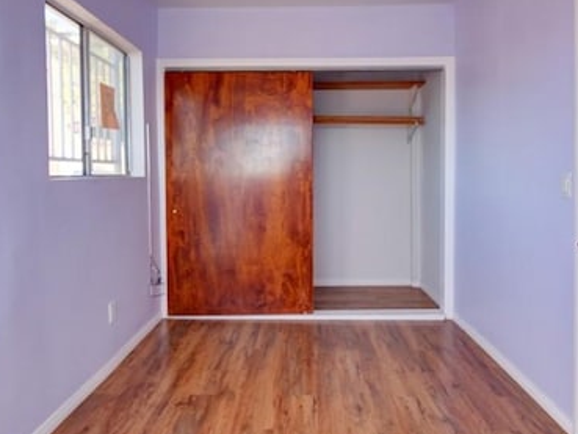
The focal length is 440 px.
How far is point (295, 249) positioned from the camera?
378cm

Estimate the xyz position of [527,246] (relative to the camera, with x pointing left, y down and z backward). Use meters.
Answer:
(-1.33, 0.16, -2.42)

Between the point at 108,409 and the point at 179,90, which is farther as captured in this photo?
the point at 179,90

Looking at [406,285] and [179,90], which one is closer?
[179,90]

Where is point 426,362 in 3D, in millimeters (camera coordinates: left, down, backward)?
(-886, 920, -2853)

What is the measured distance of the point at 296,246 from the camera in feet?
12.4

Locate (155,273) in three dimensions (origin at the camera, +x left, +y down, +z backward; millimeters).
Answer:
(1071, 446, -3692)

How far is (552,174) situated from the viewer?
2139mm

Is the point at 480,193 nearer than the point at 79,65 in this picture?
No

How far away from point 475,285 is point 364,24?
2.23 meters

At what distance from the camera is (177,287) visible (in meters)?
3.85

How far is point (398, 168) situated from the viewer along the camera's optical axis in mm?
4772

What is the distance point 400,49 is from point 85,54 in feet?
7.68

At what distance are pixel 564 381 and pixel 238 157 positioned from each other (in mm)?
2694

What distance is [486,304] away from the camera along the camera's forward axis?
3.04 m

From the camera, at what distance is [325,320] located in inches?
148

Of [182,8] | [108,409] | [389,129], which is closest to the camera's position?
[108,409]

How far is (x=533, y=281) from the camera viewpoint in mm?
2356

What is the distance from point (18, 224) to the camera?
191 centimetres

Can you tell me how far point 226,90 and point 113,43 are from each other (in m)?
0.94

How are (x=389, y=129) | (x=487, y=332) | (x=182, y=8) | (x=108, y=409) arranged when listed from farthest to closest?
1. (x=389, y=129)
2. (x=182, y=8)
3. (x=487, y=332)
4. (x=108, y=409)

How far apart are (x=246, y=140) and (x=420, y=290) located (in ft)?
7.91

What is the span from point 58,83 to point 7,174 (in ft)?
2.60
